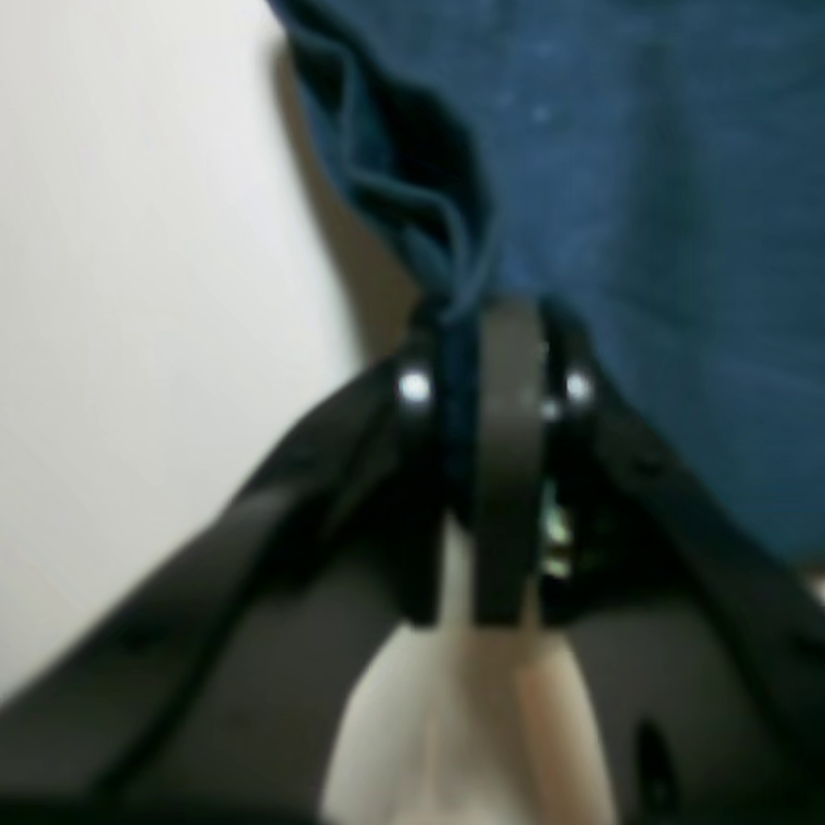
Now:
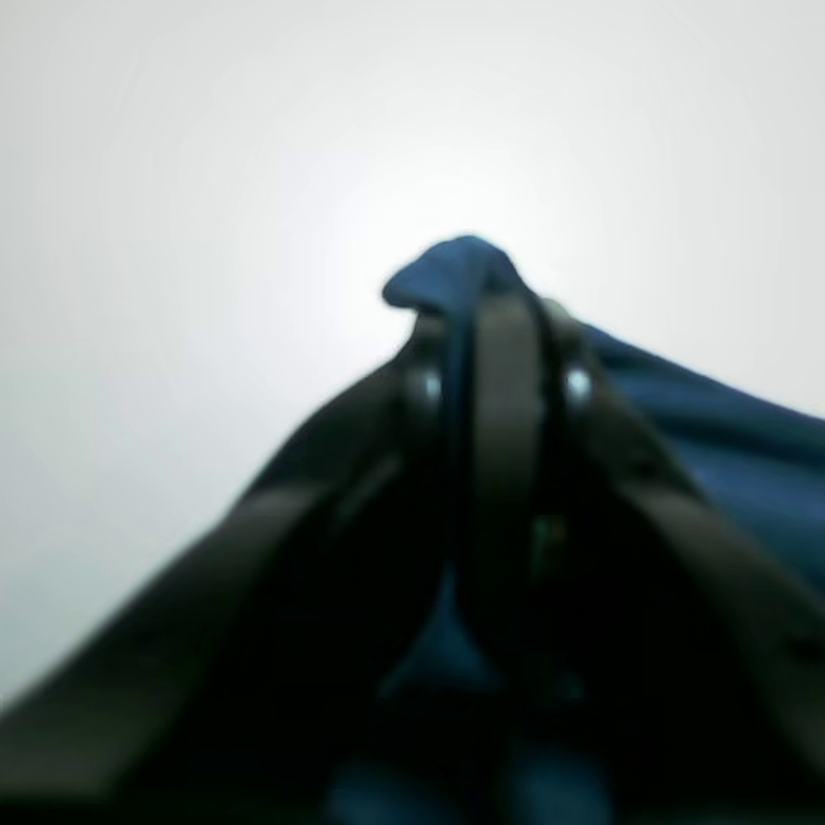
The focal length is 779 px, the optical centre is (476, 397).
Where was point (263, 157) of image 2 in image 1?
out of view
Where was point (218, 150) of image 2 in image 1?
out of view
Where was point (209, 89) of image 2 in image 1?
out of view
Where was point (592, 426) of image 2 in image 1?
on the gripper
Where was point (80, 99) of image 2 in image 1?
out of view
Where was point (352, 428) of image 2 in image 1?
on the gripper
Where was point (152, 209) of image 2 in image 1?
out of view
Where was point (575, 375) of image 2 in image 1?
on the gripper
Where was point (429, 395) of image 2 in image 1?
on the gripper
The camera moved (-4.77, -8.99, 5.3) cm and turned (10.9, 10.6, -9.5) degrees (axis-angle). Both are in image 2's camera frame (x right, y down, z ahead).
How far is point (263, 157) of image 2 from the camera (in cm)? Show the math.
Same point in image 1: out of view, so can't triangulate
Depth ≈ 16.5 cm
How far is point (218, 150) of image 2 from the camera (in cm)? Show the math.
Same point in image 1: out of view, so can't triangulate
Depth ≈ 16.4 cm
